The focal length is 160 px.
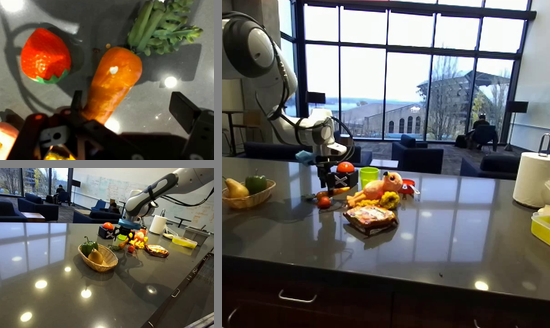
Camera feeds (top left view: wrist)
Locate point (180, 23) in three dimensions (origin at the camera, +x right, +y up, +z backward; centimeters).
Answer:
(7.0, 5.4, -15.9)

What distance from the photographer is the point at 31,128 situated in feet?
0.306

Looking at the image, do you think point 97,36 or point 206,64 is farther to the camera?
point 206,64

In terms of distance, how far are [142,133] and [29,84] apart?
0.162 metres

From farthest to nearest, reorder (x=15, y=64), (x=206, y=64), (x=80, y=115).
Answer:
(x=206, y=64), (x=15, y=64), (x=80, y=115)

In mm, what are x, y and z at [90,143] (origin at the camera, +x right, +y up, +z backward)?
(-9, -34, -87)

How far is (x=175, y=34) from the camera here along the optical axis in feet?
0.549

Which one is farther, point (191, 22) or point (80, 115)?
point (191, 22)

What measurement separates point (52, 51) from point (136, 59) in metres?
0.075

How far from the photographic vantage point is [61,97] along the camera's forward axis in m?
0.195

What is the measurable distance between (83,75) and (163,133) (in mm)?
141

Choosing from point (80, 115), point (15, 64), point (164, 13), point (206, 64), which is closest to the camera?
point (80, 115)

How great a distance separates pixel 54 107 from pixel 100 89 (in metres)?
0.083

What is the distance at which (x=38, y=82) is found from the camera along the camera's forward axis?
185 millimetres

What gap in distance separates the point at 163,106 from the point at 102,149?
0.506 ft

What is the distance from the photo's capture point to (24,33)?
0.163 metres

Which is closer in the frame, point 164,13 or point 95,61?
point 164,13

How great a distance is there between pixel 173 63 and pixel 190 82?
0.115 feet

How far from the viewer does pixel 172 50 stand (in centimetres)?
16.8

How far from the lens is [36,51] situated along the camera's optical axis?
0.433ft

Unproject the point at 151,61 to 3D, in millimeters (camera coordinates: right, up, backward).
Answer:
(50, 21, -188)

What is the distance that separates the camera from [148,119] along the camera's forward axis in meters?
0.220

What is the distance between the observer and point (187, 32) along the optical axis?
0.559 feet
